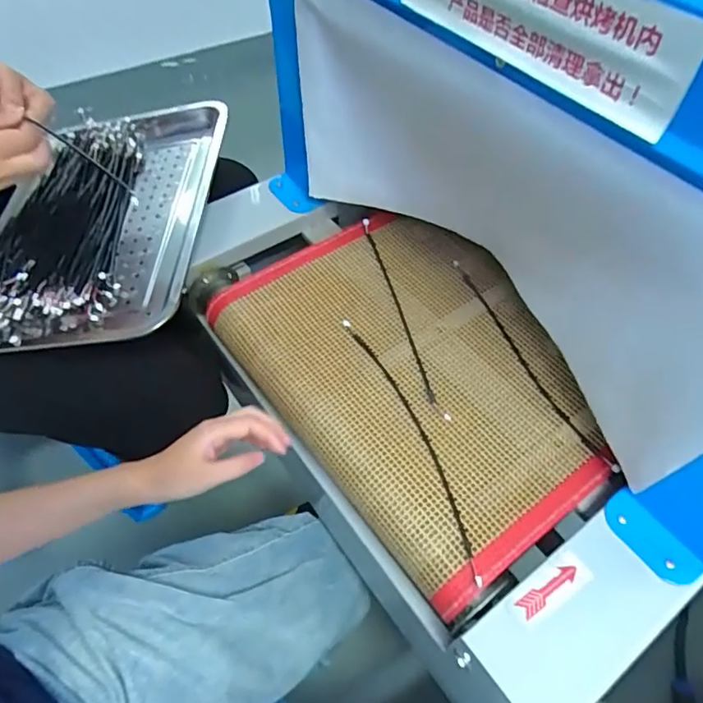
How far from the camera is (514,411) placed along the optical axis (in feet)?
1.702

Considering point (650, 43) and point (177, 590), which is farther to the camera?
point (177, 590)

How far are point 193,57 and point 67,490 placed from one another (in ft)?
6.575

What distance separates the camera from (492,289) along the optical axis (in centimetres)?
60.8

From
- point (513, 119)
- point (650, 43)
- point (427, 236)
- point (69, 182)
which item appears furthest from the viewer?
point (69, 182)

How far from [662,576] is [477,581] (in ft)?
0.470

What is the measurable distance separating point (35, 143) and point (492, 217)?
463 millimetres

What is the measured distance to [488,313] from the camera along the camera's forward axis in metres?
0.596

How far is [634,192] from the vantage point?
1.073ft

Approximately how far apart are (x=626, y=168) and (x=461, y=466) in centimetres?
27.4

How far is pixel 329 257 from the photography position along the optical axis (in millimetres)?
632

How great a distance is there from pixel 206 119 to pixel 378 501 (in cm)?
56.3

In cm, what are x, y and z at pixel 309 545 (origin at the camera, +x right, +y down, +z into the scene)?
(-4.7, 21.5, 60.1)

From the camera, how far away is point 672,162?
291 millimetres

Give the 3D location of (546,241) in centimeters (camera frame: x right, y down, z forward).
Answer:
(16.3, -9.2, 45.5)

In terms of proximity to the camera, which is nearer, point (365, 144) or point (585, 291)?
point (585, 291)

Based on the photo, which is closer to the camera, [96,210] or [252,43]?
[96,210]

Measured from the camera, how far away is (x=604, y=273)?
412 mm

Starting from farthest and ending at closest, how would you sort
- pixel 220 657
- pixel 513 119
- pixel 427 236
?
pixel 427 236, pixel 220 657, pixel 513 119

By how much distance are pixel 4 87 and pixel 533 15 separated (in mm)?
569

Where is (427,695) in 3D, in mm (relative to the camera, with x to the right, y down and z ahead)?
(116, 526, 834)

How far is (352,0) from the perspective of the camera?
460 millimetres

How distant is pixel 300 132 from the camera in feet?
2.119
